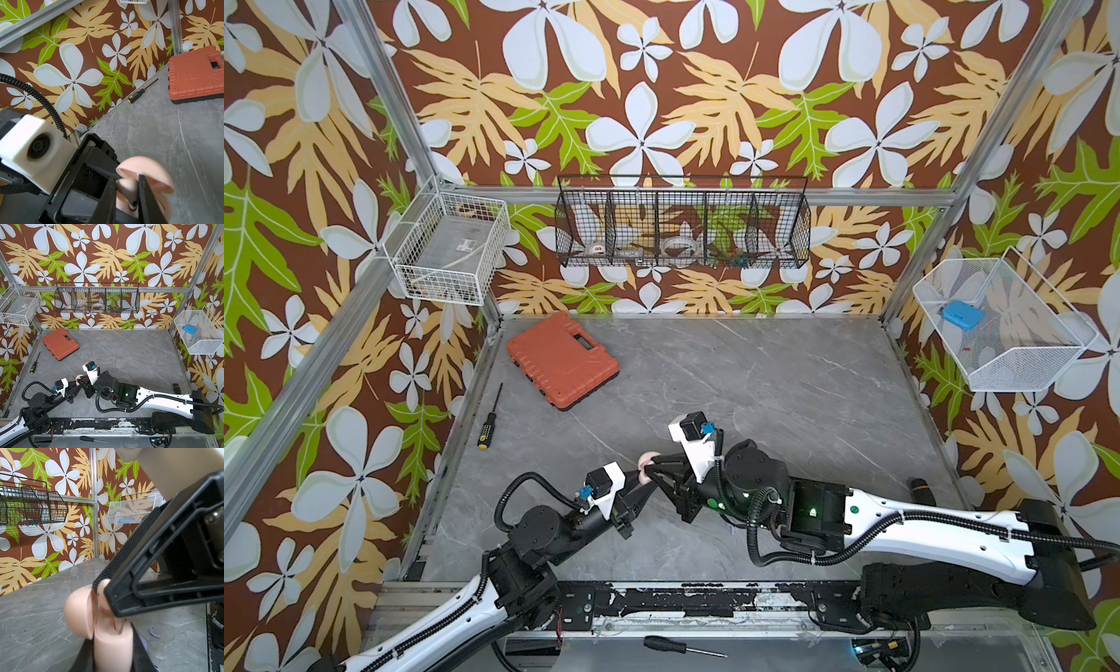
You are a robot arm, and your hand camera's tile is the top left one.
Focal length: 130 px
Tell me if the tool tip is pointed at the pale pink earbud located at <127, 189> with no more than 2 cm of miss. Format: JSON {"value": true}
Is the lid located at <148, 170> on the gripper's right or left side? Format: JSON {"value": "right"}
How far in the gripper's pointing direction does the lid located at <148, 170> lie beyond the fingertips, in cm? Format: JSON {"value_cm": 0.7}
